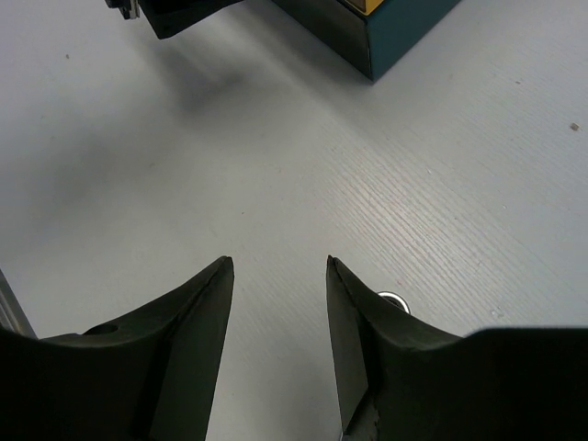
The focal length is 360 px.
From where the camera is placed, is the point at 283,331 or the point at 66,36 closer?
the point at 283,331

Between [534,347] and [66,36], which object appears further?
[66,36]

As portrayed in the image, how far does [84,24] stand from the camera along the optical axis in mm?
433

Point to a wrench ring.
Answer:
[393, 299]

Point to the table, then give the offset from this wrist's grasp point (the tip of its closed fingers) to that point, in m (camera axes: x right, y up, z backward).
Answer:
(277, 266), offset (-0.008, -0.019, -0.164)

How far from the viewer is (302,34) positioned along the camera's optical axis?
1.158ft

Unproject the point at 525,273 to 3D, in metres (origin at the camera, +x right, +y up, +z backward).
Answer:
(0.172, -0.035, -0.265)

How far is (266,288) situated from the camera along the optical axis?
1.024 feet

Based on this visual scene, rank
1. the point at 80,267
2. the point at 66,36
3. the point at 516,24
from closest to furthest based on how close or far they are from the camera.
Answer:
the point at 516,24
the point at 80,267
the point at 66,36

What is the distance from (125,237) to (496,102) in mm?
361

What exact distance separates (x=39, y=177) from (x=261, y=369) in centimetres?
33.0

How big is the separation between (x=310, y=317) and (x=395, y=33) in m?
0.24

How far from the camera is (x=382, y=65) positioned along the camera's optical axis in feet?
1.01

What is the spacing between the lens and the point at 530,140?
0.28 metres

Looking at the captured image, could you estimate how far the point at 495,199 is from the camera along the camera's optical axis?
281 mm

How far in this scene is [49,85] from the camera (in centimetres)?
42.8

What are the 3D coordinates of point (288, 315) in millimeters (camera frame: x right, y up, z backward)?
(-5, -75, -303)

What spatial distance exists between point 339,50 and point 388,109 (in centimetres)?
7.2

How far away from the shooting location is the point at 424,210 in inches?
11.50
